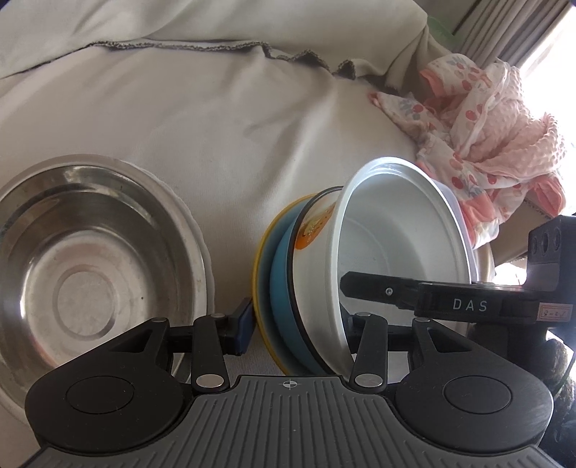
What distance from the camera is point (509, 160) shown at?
0.364 m

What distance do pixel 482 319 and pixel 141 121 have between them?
1.086ft

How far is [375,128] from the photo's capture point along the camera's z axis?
16.96 inches

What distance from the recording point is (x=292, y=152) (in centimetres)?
29.0

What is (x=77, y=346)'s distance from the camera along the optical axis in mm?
129

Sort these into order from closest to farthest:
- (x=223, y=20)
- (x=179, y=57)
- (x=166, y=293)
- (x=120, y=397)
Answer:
(x=120, y=397), (x=166, y=293), (x=179, y=57), (x=223, y=20)

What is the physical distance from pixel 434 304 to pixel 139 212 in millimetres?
187

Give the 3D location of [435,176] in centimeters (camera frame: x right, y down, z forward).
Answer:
(26.9, -11.0, 43.3)

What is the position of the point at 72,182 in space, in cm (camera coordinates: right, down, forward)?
(-14.6, -3.7, 13.5)

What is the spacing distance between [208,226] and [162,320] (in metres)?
0.136

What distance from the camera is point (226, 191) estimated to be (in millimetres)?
239

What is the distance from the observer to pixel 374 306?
0.612ft

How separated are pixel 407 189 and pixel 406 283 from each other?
2.46 inches

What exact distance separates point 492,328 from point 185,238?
7.33 inches

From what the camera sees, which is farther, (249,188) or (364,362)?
(249,188)

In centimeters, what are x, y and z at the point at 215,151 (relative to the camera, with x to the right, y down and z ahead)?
(-7.4, -8.6, 25.4)

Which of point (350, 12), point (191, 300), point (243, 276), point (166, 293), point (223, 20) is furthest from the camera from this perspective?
point (350, 12)

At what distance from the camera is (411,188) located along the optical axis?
6.37 inches

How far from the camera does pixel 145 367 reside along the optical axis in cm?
6.0

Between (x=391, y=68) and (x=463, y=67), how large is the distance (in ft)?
0.621

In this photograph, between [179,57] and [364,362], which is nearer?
[364,362]

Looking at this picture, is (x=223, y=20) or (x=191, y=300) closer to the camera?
(x=191, y=300)

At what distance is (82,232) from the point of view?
153 millimetres
